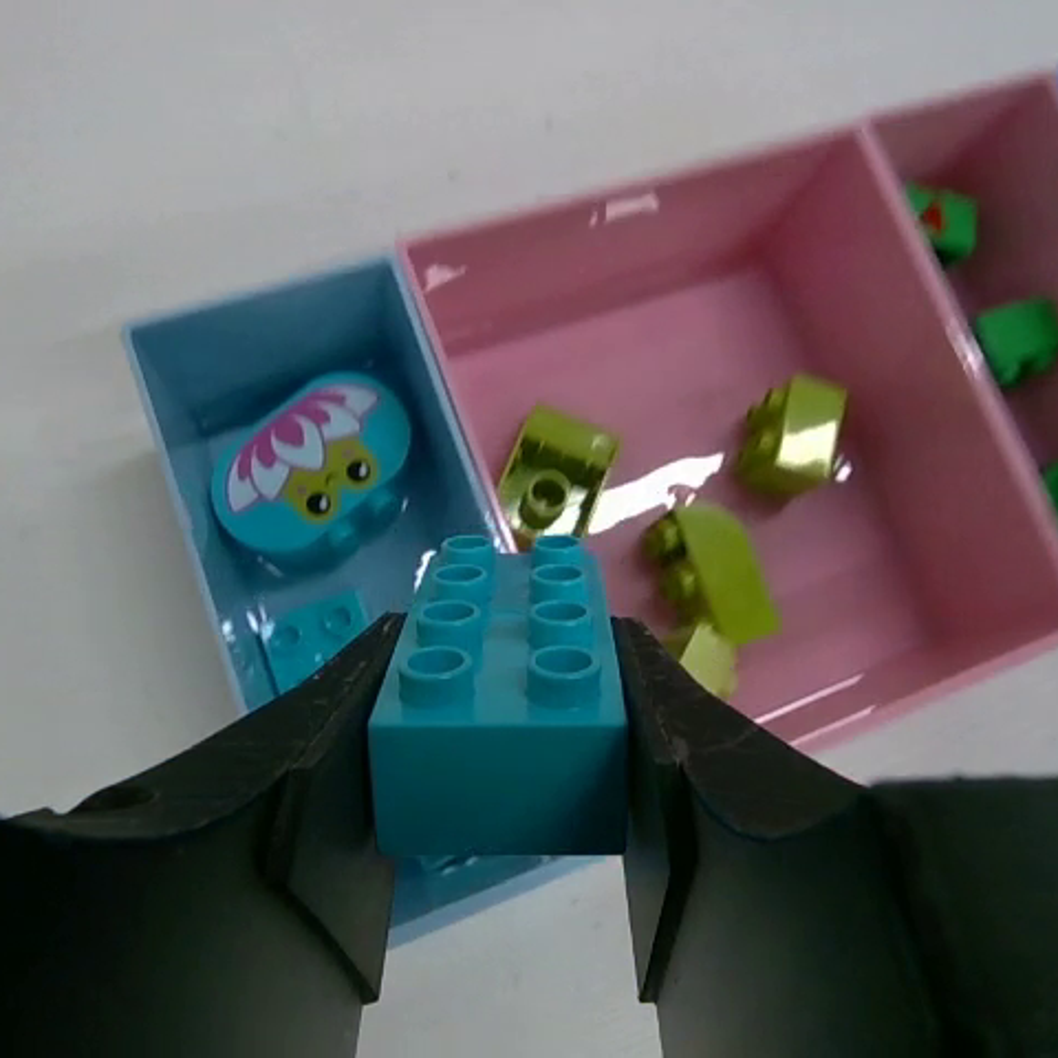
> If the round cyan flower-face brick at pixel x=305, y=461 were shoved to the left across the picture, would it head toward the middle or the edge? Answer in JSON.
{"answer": "the edge"}
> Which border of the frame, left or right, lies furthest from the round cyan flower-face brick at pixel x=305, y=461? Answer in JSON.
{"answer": "right"}
